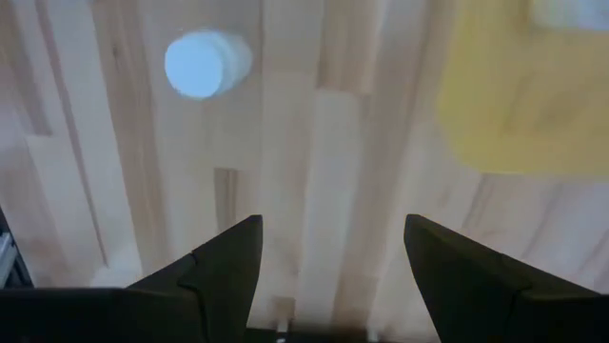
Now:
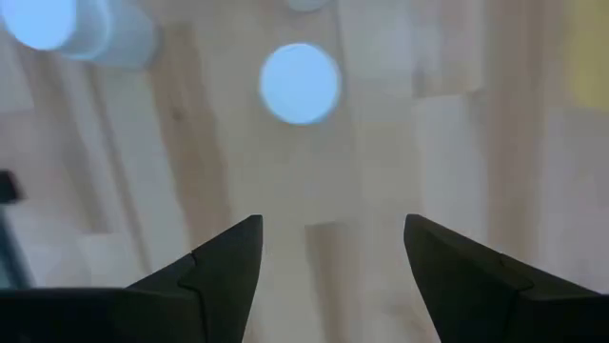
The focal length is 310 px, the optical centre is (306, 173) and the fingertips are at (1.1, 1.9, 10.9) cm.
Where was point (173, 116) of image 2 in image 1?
[112, 52]
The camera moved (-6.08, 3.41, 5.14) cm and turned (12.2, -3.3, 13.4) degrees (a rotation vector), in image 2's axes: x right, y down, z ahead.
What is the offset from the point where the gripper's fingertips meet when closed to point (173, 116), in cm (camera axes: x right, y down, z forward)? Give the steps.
In image 1: (112, 52)
Lens distortion: small
Corrected for the turn = (112, 52) rotated by (-12.2, 3.3, -13.4) degrees = (130, 167)
Disparity in y = 167 - 116 = 51 px
Pixels from centre = 167 - 173 = -6 px
Depth = (focal length * move down - pixels from centre * move ahead) / disparity = (310 * 3.41 - (-6) * 5.14) / 51 = (1057.1 - (-30.84)) / 51 = 1087.94 / 51 = 21.3 cm
Right of the camera = (x - centre x) * depth / focal length = (173 - 306) * 21.3 / 310 = -9.1 cm
Down from the camera = (y - centre y) * depth / focal length = (116 - 173) * 21.3 / 310 = -3.9 cm
From the fingertips = (right, down, depth) - fingertips = (-9.1, -3.9, 21.3) - (1.1, 1.9, 10.9) = (-10.2, -5.8, 10.4) cm
Would the fingertips close on that exact spot? no
